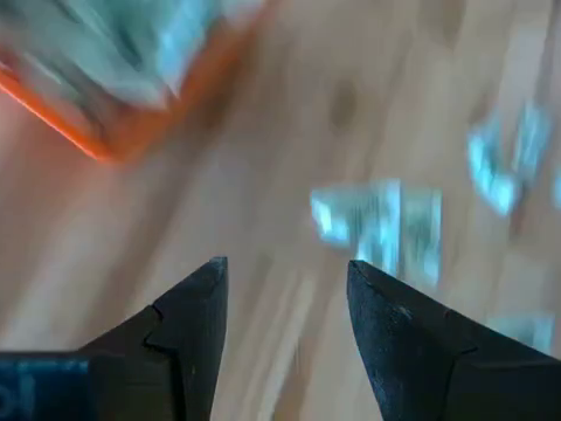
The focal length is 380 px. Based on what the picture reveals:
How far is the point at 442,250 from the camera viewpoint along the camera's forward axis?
26.6 cm

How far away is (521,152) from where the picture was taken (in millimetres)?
321

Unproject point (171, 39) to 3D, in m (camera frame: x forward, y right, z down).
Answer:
(0.157, -0.046, -0.072)

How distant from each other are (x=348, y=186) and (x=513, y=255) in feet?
0.489

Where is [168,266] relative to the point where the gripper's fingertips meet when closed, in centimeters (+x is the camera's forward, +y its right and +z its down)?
(8.1, -6.1, 0.9)

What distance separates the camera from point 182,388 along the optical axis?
6.4cm

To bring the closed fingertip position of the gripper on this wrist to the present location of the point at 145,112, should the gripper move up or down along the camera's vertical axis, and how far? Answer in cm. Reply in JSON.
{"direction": "up", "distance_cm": 6.0}

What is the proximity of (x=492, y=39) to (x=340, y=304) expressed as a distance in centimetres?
27.4

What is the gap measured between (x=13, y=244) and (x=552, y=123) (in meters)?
0.416

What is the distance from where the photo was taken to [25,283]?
16.4cm

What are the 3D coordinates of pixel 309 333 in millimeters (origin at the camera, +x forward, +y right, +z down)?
(215, 16, 70)

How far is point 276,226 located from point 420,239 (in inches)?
4.00

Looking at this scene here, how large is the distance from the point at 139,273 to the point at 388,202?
160 mm

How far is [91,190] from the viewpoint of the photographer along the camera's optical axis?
183mm

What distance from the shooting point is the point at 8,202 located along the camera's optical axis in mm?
167

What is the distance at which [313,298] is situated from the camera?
0.220m

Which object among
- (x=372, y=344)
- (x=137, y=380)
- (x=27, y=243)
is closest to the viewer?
(x=137, y=380)

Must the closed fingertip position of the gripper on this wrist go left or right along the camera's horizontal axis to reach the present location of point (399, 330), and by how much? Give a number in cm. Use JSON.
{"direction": "right", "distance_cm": 2.0}

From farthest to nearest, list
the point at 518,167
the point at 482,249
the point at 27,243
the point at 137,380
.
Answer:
1. the point at 518,167
2. the point at 482,249
3. the point at 27,243
4. the point at 137,380

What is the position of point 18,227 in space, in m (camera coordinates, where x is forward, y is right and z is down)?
(0.167, -0.122, 0.008)

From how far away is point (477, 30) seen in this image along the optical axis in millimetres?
329

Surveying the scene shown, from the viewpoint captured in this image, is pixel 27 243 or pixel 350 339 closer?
pixel 27 243

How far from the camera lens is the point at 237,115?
0.224m

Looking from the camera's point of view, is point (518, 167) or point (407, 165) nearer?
point (407, 165)

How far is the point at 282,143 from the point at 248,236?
6.2 centimetres

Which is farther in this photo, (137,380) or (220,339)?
(220,339)

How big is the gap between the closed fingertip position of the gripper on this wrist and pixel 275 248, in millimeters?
107
